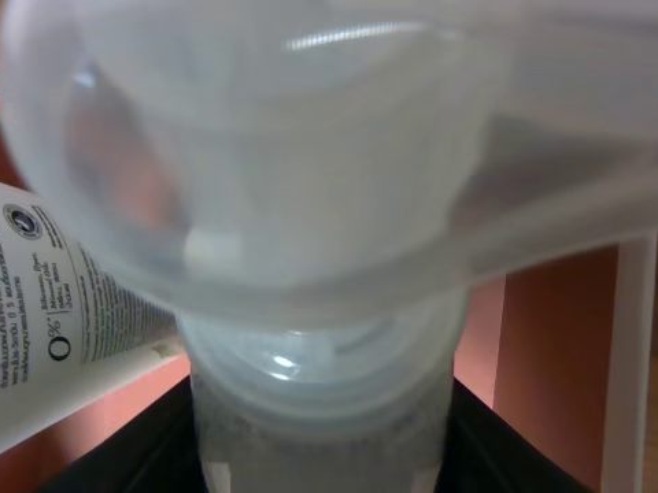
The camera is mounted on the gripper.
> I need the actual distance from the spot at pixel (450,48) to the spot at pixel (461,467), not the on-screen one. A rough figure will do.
About 17 cm apart.
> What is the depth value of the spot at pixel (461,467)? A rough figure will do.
It's 7 cm away.
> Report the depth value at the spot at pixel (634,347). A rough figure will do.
10 cm from the camera.
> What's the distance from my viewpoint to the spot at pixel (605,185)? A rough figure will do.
The camera is 19 cm from the spot at pixel (605,185).
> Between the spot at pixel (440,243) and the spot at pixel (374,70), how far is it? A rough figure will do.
It comes to 8 cm.
